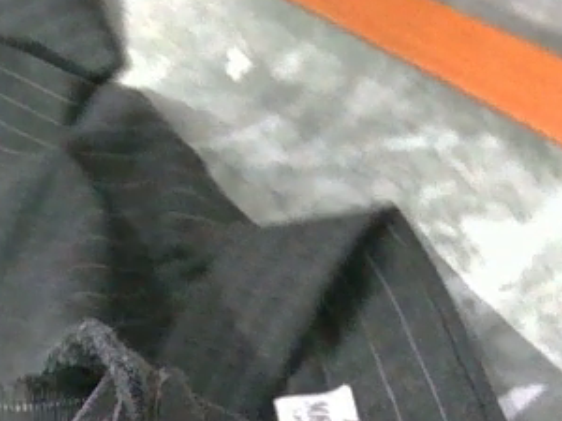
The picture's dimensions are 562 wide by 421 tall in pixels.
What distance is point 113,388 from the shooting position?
0.12 meters

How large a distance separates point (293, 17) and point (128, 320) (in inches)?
5.67

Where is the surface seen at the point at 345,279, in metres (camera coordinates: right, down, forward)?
(0.020, 0.023, 0.267)

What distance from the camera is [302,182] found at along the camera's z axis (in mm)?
304

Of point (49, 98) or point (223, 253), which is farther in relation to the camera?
point (49, 98)

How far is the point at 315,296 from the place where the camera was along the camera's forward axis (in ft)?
0.83

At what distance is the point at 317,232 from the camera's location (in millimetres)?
270

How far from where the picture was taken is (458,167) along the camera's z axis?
27.1 cm

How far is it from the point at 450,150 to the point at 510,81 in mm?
38

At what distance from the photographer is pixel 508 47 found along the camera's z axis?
246mm

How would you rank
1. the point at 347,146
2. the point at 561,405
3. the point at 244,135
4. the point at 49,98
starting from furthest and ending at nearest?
the point at 49,98 > the point at 244,135 > the point at 347,146 > the point at 561,405

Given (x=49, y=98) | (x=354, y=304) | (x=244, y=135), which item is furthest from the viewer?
(x=49, y=98)

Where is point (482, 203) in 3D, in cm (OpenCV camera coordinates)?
(6.1, -0.2, 26.2)

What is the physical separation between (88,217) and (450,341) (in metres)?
0.13

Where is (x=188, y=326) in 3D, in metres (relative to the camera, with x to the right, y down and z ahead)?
(-0.031, 0.038, 0.263)

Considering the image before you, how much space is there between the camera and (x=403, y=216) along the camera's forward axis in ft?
0.90

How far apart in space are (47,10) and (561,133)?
0.26m

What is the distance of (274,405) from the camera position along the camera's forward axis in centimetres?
24.7

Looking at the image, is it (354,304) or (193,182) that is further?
(193,182)

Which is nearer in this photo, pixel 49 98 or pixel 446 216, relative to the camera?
pixel 446 216

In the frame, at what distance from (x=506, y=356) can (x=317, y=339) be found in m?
0.06

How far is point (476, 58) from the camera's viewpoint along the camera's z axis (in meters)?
0.25

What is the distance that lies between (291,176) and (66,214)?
0.08 metres
